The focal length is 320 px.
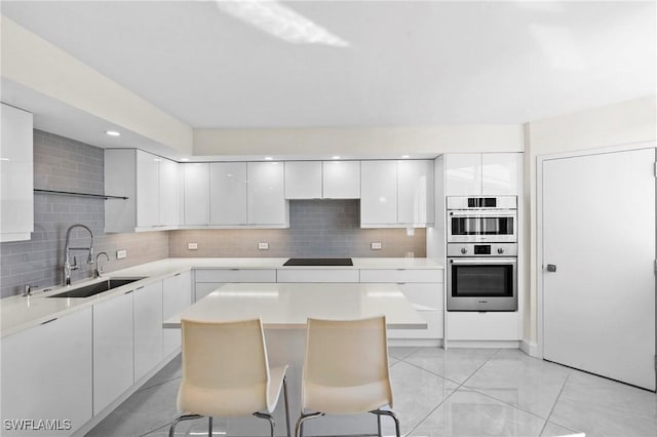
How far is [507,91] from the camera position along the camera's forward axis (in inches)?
103

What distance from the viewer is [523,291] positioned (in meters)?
3.54

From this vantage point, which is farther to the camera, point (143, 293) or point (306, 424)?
point (143, 293)

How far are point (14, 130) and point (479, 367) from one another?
4.11m

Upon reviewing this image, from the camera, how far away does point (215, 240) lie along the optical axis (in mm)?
4387

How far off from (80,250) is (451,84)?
348 cm

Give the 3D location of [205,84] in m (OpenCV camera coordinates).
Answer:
(-0.93, -1.02, 2.44)

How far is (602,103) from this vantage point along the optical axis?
114 inches

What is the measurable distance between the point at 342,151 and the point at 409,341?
231 centimetres

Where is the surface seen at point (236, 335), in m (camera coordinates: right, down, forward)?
(-0.42, 0.53, 1.45)

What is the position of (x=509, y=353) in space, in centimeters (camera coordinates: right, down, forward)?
(196, 146, 347)

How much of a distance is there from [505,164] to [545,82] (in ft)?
4.01

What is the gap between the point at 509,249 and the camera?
354 centimetres

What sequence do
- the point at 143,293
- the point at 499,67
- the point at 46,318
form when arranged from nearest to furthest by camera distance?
the point at 46,318, the point at 499,67, the point at 143,293

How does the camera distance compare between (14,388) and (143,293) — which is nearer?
(14,388)

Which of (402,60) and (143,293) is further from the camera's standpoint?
(143,293)

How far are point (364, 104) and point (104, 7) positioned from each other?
1.94 metres

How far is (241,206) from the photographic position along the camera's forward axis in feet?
13.1

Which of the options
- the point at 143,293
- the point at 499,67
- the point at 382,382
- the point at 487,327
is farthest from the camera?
the point at 487,327

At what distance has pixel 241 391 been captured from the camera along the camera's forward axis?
148 centimetres

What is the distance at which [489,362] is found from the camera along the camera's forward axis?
10.7 ft

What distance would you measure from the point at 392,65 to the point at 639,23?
51.3 inches

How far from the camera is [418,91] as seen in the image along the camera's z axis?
2596 millimetres
